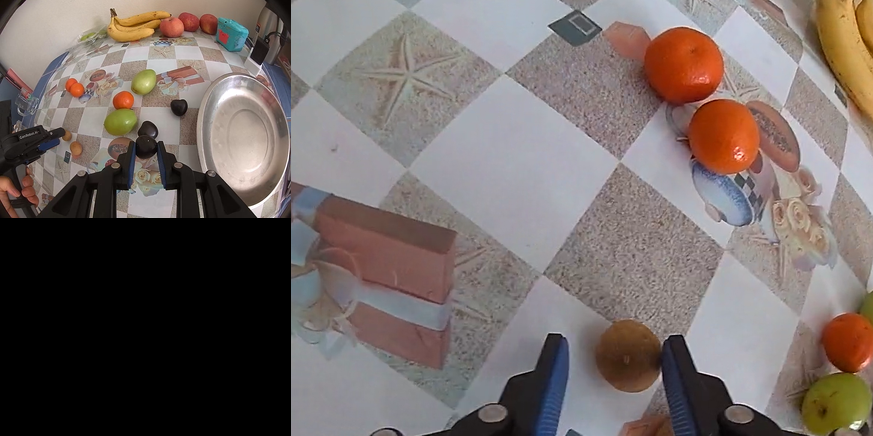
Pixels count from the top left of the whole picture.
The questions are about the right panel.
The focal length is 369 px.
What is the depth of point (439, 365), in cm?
11.2
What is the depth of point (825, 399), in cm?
15.3
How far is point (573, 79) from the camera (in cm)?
15.6
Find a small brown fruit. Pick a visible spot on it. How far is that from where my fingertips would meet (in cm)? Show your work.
Where the fingertips would meet: at (609, 343), depth ≈ 13.1 cm
Small brown fruit: at (626, 355), depth ≈ 12.2 cm
Ahead = object depth - fingertip depth = 12.2 - 13.1 = -0.9 cm
Right of the fingertips ≈ 0.6 cm
Down from the fingertips ≈ 0.2 cm
Distance = √(ahead² + right² + down²) = √((-0.9)² + 0.6² + 0.2²) = 1.1 cm
